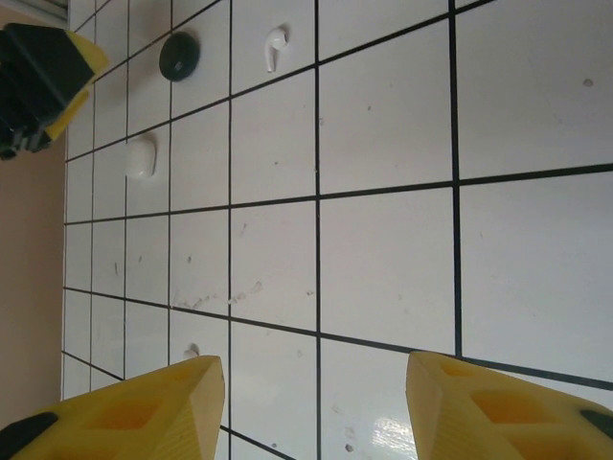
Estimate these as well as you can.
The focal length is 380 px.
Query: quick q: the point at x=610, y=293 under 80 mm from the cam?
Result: no
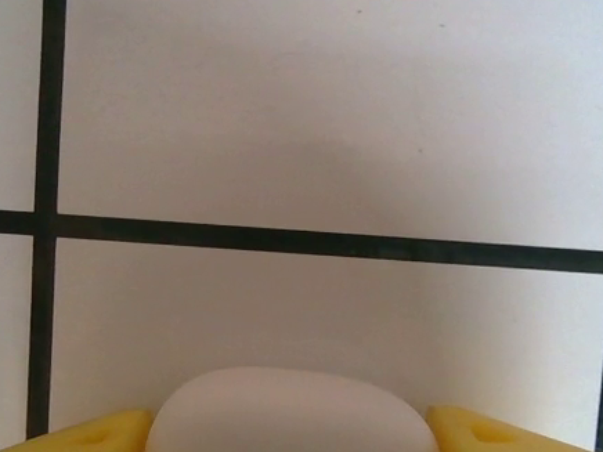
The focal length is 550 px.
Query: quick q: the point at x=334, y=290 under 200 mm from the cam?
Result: yes
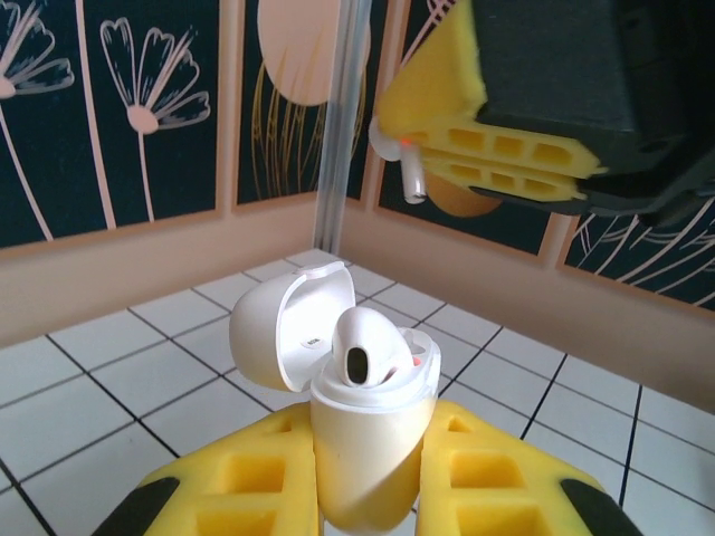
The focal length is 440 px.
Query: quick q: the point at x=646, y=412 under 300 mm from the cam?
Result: no
